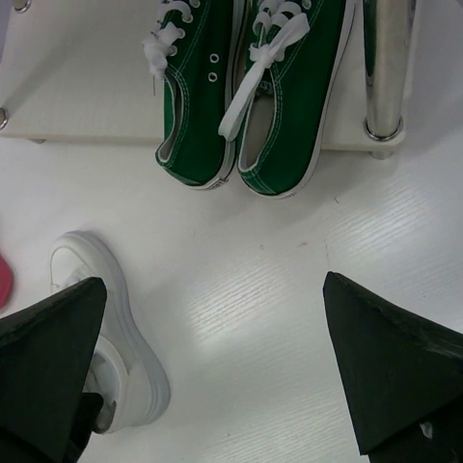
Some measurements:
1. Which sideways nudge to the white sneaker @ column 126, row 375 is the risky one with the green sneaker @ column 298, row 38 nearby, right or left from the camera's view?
Right
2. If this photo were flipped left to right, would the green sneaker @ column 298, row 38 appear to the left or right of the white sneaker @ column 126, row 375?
Left
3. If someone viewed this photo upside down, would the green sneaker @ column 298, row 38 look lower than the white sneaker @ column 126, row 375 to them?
Yes
